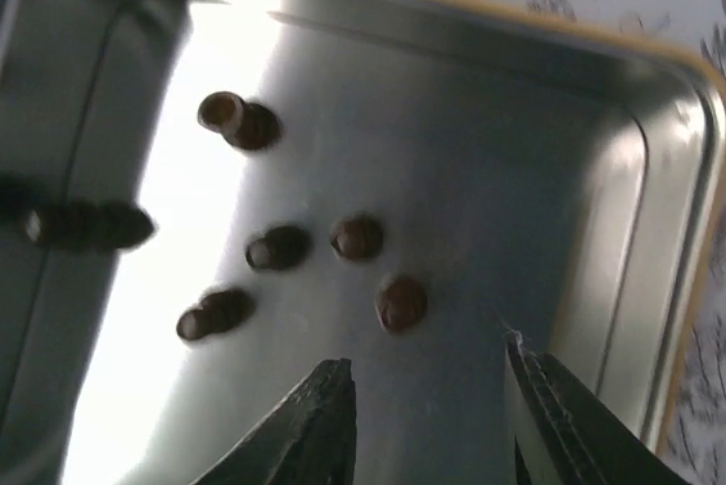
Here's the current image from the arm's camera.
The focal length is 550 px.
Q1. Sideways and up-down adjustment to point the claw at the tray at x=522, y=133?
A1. 2.5 centimeters to the right / 1.1 centimeters up

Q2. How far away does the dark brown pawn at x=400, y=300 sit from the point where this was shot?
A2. 16.9 centimeters

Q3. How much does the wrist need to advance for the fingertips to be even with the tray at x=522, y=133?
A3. 10.2 centimeters

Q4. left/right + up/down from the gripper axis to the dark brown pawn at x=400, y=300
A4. 1.3 centimeters to the left / 3.1 centimeters down

